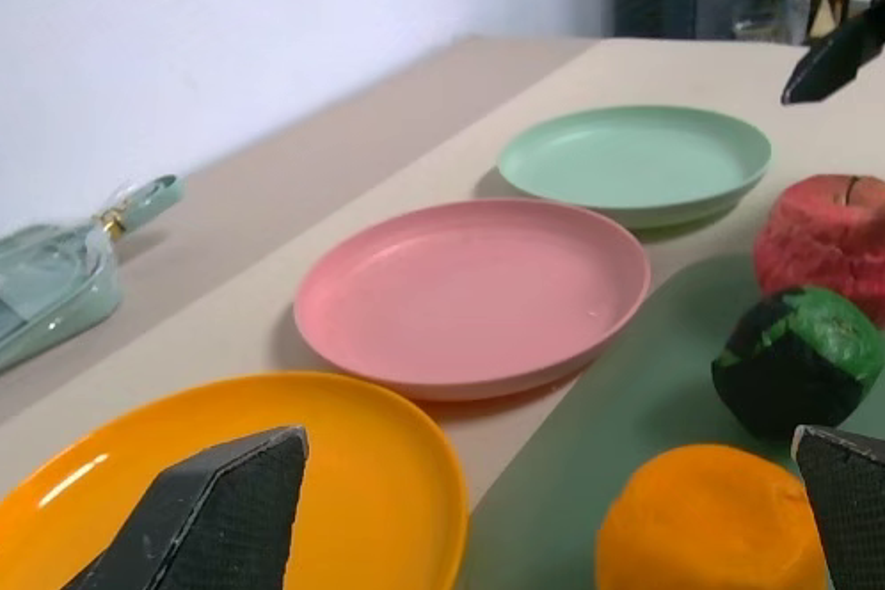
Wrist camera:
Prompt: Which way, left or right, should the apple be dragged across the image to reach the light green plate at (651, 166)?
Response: left

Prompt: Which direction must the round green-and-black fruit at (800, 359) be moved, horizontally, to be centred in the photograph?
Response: left

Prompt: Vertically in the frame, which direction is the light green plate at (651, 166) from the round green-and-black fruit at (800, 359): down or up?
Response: up

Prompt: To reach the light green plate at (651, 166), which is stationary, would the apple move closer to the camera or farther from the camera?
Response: farther

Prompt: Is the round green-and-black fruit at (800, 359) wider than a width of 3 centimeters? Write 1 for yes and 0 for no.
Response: 1

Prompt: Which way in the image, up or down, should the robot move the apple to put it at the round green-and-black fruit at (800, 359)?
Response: down

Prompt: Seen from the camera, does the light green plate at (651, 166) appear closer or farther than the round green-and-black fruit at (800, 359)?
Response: farther

